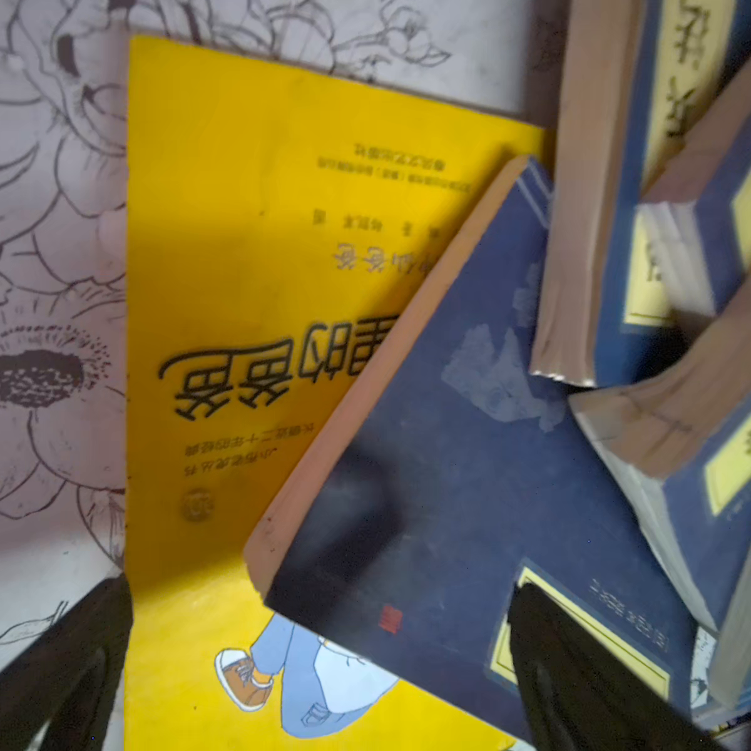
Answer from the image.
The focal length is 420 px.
(1) How far is the fingertip position from the yellow book, in cm?
Solution: 9.5cm
